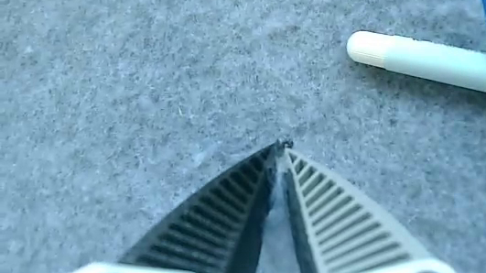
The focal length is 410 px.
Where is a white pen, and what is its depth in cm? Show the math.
Pixel: (421, 62)
Opposite edges: (431, 79), (439, 44)
Apparent span = sqrt((439 - 431)^2 + (79 - 44)^2) = 36 px
Actual span: about 1.2 cm
Depth = focal length * actual span / apparent span = 410 * 1.2 / 36 = 13.7 cm
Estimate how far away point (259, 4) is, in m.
0.17
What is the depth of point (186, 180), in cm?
16.7
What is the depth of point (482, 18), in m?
0.14
